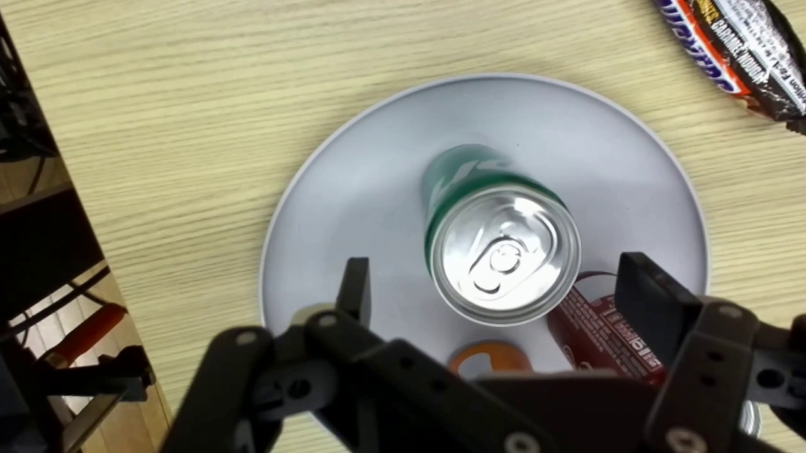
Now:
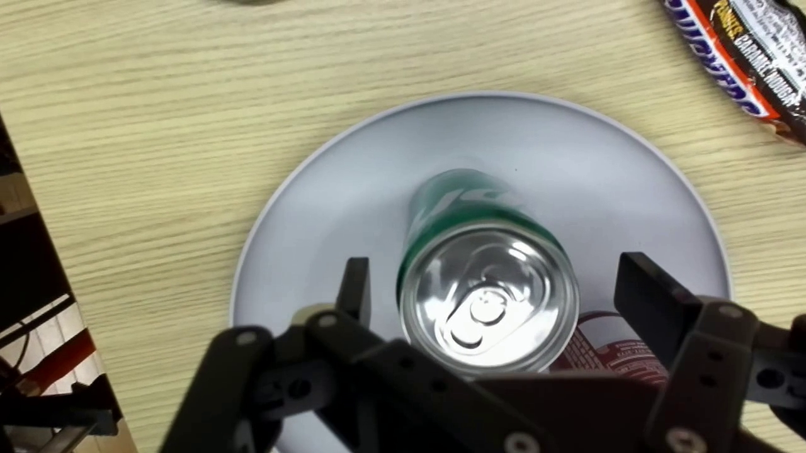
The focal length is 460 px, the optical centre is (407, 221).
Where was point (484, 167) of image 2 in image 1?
[489, 142]
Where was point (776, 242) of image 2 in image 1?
[748, 206]
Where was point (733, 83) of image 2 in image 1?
[710, 63]
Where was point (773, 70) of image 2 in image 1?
[745, 51]
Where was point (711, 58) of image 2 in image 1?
[691, 41]
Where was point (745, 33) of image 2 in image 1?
[721, 18]
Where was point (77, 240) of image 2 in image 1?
[112, 217]
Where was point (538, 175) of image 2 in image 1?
[538, 149]
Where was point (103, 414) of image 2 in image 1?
[133, 381]
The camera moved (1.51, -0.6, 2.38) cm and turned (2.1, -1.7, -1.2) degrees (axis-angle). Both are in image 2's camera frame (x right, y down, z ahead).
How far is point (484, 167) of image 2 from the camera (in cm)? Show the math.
Same point in image 1: (489, 142)
Lens distortion: small
With the camera's turn undone = (489, 142) rotated by (-2.1, 1.7, 1.2) degrees = (504, 161)
Shift in x = 504 - 484 = 20 px
Pixels from centre = 504 - 407 = 97 px
Depth = (focal length × move right - pixels from centre × move ahead) / shift = (460 × 1.51 - 97 × 2.38) / 20 = (694.6 - 230.86) / 20 = 463.74 / 20 = 23.2 cm
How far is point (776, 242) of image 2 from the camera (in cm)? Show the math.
Same point in image 1: (748, 206)
Lens distortion: small
With the camera's turn undone = (748, 206) rotated by (-2.1, 1.7, 1.2) degrees = (770, 230)
Shift in y = 230 - 242 = -12 px
Pixels from centre = 230 - 221 = 9 px
Depth = (focal length × move down - pixels from centre × move ahead) / shift = (460 × (-0.6) - 9 × 2.38) / (-12) = (-276 - 21.42) / (-12) = -297.42 / (-12) = 24.8 cm
